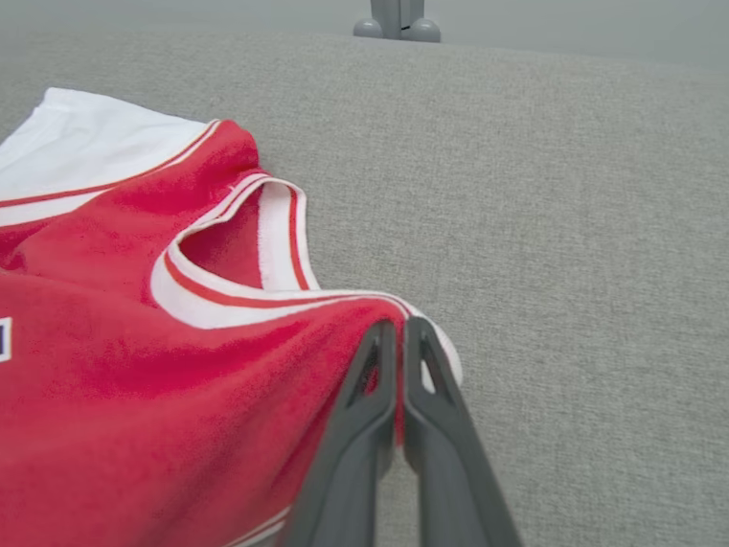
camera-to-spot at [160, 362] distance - 139 millimetres
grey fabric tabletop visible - True
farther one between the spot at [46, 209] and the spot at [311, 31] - The spot at [311, 31]
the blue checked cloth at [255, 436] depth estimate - No blue checked cloth in this image
